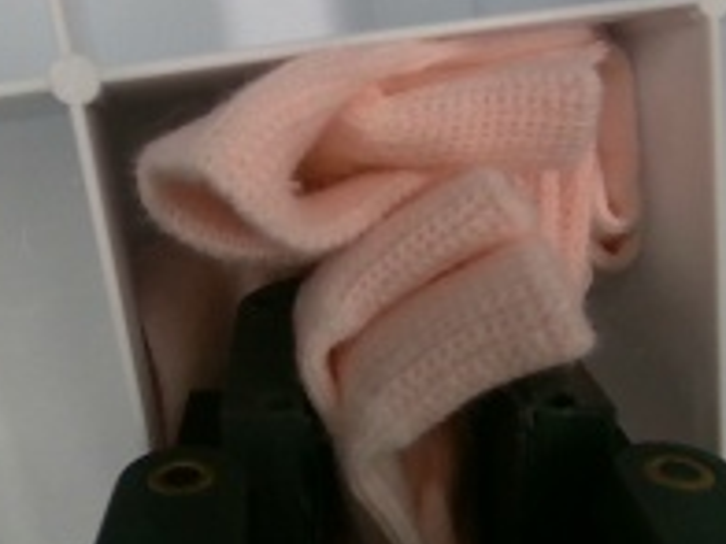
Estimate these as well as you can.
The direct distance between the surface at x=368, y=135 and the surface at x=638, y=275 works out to 0.03 m.
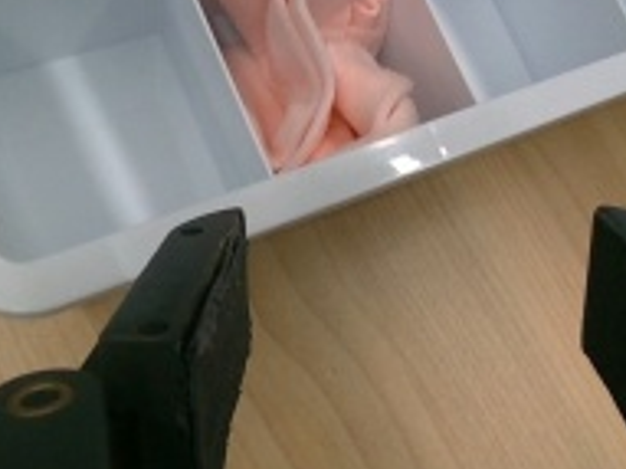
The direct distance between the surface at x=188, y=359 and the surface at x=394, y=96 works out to 0.11 m.
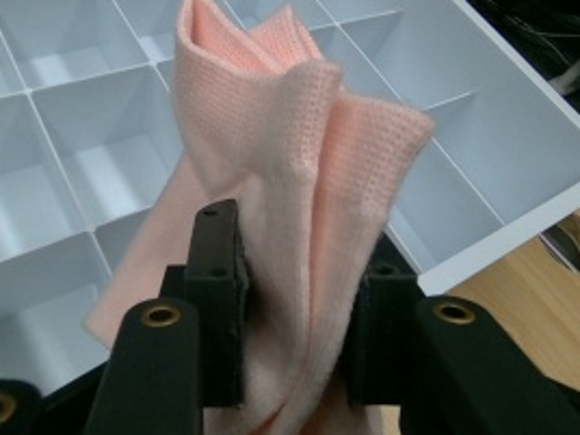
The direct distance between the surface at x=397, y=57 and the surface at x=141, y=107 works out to 0.17 m.
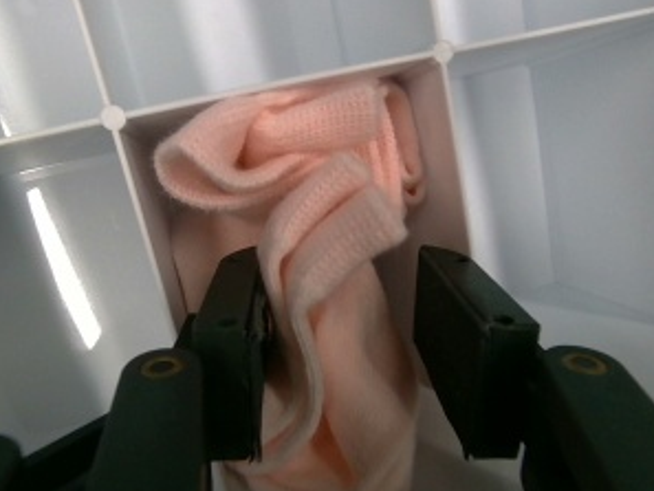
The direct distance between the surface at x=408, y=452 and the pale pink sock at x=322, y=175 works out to 0.05 m.
